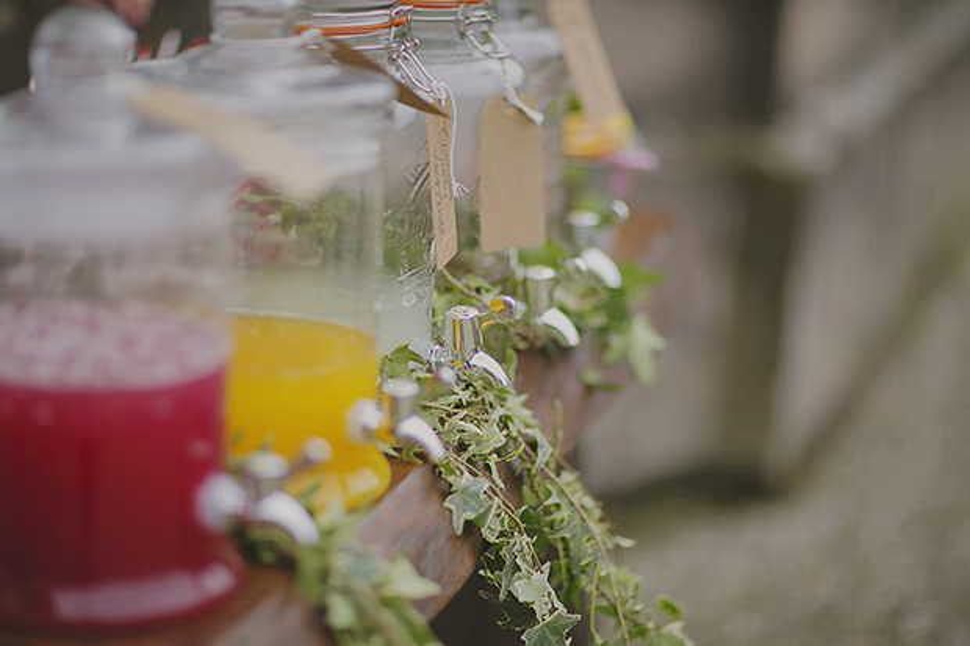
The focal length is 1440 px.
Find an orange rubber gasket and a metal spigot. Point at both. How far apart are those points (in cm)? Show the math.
Orange rubber gasket: pixel (352, 28), depth ≈ 80.3 cm
Metal spigot: pixel (262, 495), depth ≈ 64.8 cm
Offset across the image ≈ 24.2 cm
Depth offset = 80.3 - 64.8 = 15.5 cm
Total distance = sqrt(offset across the image^2 + depth offset^2) = sqrt(24.2^2 + 15.5^2) = 28.7 cm
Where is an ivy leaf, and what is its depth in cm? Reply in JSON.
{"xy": [643, 349], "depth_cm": 111.0}
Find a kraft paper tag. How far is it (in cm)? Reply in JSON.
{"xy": [240, 141], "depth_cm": 61.8}
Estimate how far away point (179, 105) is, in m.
0.626
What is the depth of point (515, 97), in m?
0.936
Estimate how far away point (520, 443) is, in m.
0.854
